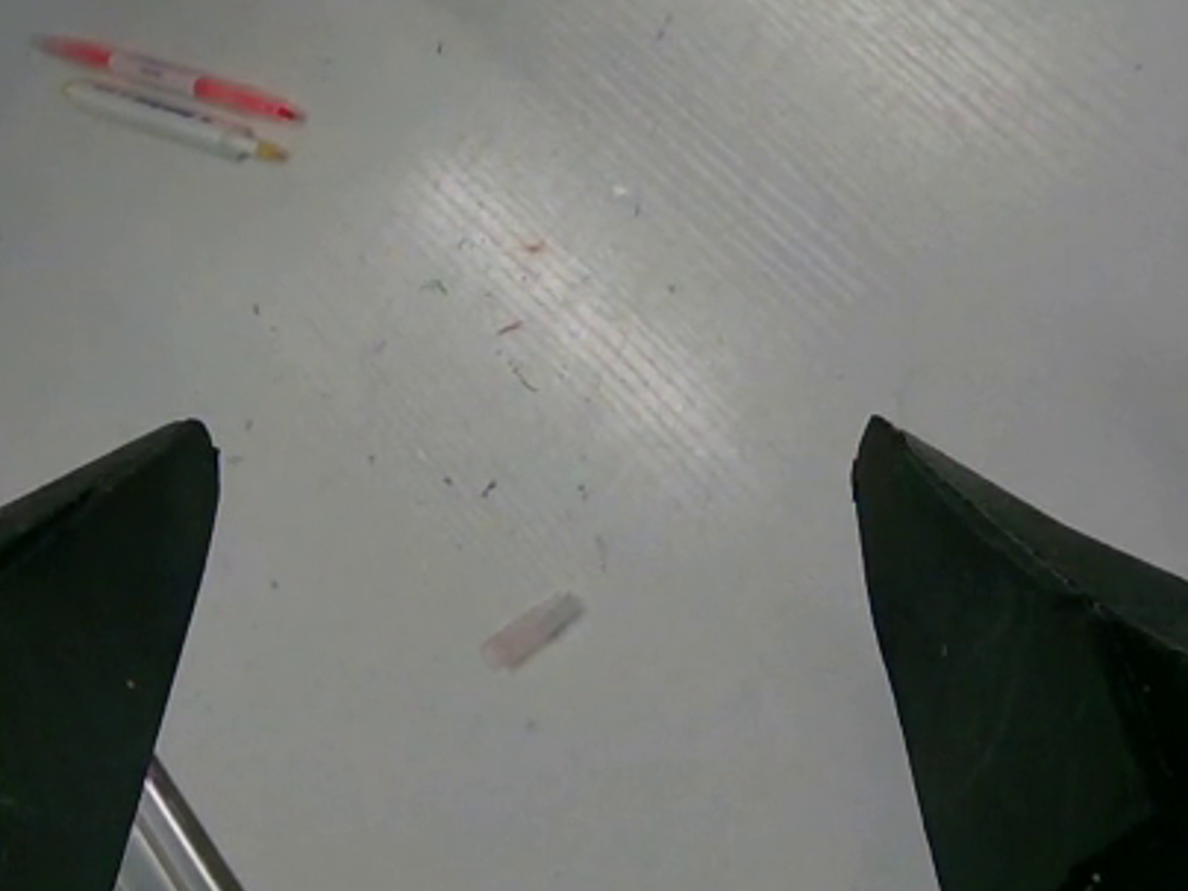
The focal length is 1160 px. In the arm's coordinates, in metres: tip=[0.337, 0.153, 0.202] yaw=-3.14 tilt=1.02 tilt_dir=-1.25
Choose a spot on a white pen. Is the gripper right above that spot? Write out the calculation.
White pen: pixel (151, 116)
Spot straight below the gripper: (875, 420)
Error right in the image ≈ -0.273 m
Error up in the image ≈ 0.111 m
Image right, in the arm's axes = (cos(yaw), sin(yaw)) = (cos(-3.14), sin(-3.14)) = (-1.000, -0.002)
Image up, in the arm's axes = (-sin(yaw), cos(yaw)) = (0.002, -1.000)
Move = error right × image right + error up × image up = -0.273 × (-1.000, -0.002) + 0.111 × (0.002, -1.000) = (0.273, -0.110) m
New position = tip + move = (0.337, 0.153) + (0.273, -0.110) = (0.610, 0.043) m
Length of the move = √(0.273² + (-0.110)²) = 0.294 m
Lined up (within 0.02 m)? 0.294 ≥ 0.02, so no
